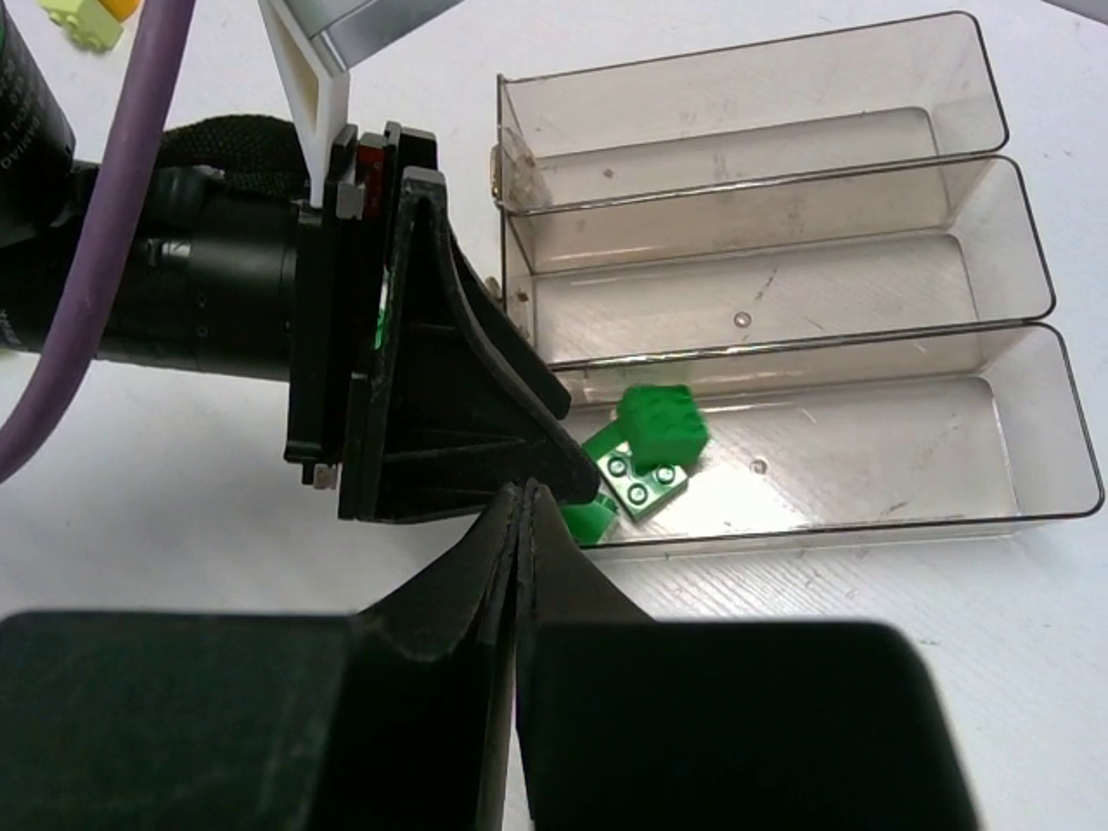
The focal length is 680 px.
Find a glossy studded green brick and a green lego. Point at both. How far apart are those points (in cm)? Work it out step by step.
Glossy studded green brick: at (663, 425), depth ≈ 30.2 cm
Green lego: at (591, 520), depth ≈ 30.2 cm
Gap in the image plane ≈ 5.3 cm
Depth gap = 30.2 − 30.2 = 0.0 cm
Straight-line distance = √(gap in the image plane² + depth gap²) = √(5.3² + 0.0²) = 5.3 cm
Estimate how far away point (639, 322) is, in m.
0.360
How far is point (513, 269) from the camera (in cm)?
32.4
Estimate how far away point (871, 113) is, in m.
0.371
